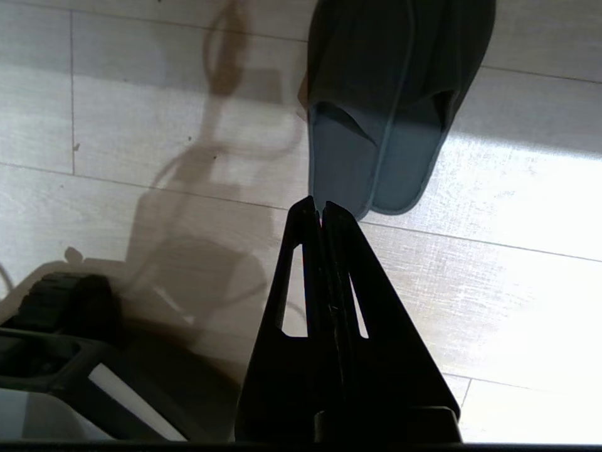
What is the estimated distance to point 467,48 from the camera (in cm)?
40.7

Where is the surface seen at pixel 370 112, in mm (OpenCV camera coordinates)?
(68, -113, 408)

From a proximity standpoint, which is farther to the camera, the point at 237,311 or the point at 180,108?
the point at 237,311

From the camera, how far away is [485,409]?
57.4cm

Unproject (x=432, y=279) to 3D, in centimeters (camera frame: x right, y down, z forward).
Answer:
(16.8, 6.9, 52.6)

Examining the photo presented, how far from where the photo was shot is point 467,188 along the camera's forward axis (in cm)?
48.7

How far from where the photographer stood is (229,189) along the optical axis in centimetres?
51.2

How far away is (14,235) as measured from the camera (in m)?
0.555

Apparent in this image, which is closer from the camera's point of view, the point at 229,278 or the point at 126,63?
the point at 126,63

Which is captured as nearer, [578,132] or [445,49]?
[445,49]

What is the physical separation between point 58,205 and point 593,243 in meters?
0.684

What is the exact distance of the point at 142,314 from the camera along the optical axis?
57.6 cm

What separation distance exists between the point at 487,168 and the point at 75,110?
0.506 metres

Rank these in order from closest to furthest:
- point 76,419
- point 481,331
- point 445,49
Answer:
1. point 76,419
2. point 445,49
3. point 481,331

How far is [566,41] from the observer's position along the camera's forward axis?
16.91 inches

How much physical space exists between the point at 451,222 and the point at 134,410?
1.320ft

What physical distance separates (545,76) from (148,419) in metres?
0.535

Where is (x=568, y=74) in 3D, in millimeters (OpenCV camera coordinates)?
(286, -162, 439)

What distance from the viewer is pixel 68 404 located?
1.048 ft

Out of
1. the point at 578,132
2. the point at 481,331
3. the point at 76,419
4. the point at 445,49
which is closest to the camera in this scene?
the point at 76,419

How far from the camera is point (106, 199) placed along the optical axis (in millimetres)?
528

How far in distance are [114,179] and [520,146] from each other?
1.633 ft

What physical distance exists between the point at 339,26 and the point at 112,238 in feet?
1.291
